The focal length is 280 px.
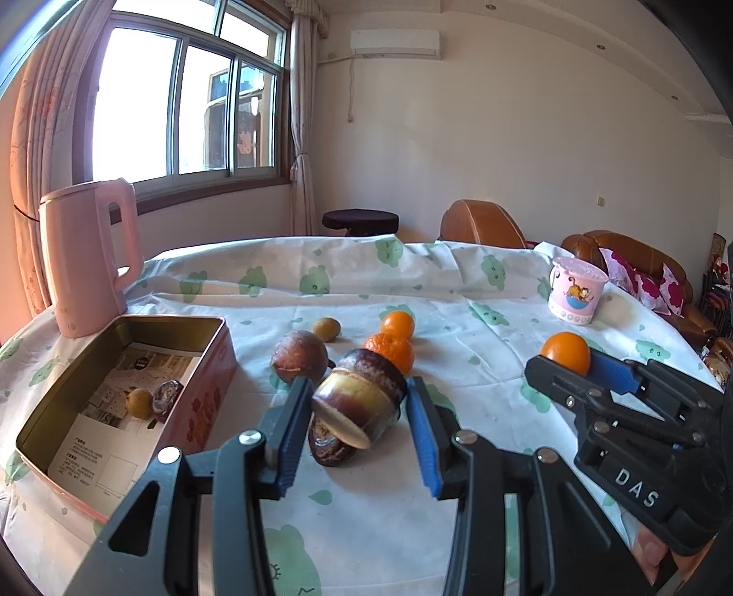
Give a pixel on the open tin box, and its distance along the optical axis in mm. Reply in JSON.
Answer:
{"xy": [202, 367], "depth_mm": 181}

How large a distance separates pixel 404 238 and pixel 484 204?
116.4 cm

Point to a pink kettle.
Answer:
[87,257]

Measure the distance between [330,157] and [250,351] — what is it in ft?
8.119

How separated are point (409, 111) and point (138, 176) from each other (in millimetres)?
2158

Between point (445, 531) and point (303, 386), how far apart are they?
0.402ft

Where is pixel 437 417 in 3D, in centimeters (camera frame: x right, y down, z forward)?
(2.7, 3.5, 8.8)

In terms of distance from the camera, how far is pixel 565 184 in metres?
1.924

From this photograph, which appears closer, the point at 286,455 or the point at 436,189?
the point at 286,455

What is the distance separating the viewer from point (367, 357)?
11.1cm

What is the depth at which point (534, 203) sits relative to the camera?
2.080 meters

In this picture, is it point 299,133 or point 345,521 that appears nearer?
point 345,521

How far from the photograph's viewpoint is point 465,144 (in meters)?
2.003

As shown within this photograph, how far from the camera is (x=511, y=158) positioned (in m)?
1.955

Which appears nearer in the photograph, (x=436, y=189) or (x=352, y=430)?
(x=352, y=430)

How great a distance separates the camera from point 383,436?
189 mm

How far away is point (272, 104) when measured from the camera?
1.711 m

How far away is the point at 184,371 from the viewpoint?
0.757ft

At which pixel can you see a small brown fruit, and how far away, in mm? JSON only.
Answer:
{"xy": [140, 404], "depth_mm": 165}

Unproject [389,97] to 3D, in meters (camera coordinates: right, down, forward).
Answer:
(0.275, -1.917, 1.932)
